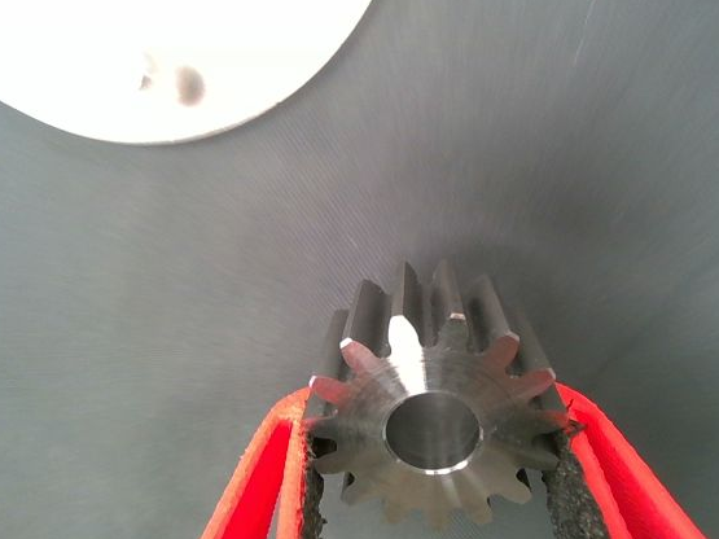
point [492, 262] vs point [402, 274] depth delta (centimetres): 3.6
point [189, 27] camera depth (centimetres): 11.7
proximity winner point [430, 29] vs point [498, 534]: point [430, 29]
